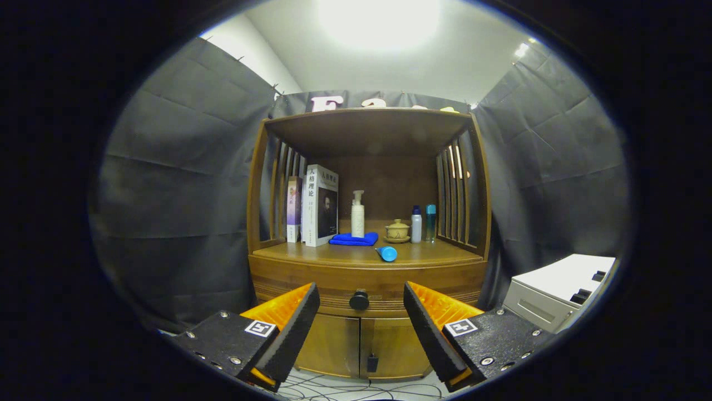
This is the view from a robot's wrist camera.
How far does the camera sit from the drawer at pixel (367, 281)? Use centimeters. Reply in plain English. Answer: The estimated depth of the drawer at pixel (367, 281) from the camera is 32.8 centimeters.
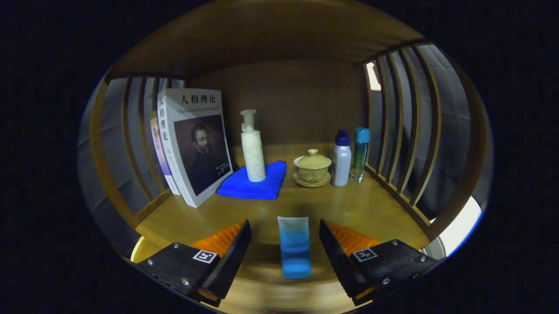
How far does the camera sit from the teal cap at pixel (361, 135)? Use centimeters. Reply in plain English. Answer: The estimated depth of the teal cap at pixel (361, 135) from the camera is 27.4 centimeters.
